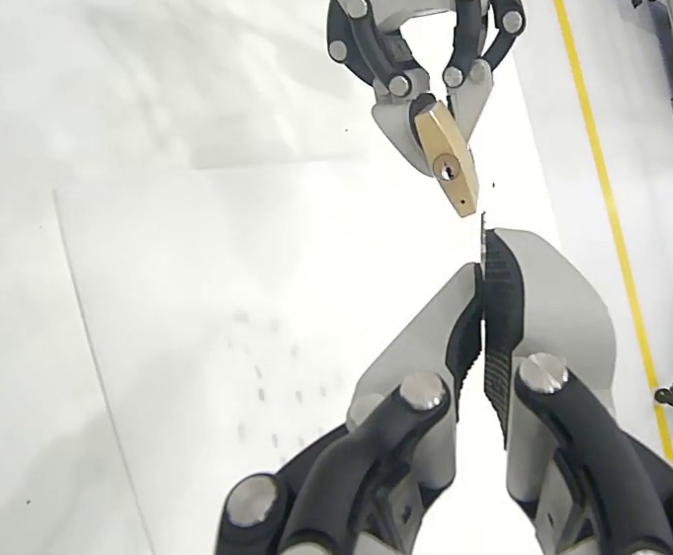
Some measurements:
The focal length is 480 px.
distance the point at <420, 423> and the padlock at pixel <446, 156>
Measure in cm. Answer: 14.1 centimeters
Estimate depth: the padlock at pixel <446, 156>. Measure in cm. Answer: 19.6 centimeters
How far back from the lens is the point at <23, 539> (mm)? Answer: 262 millimeters
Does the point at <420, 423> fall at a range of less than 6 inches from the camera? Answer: yes
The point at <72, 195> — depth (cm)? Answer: 28.9 centimeters
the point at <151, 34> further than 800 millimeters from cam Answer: no
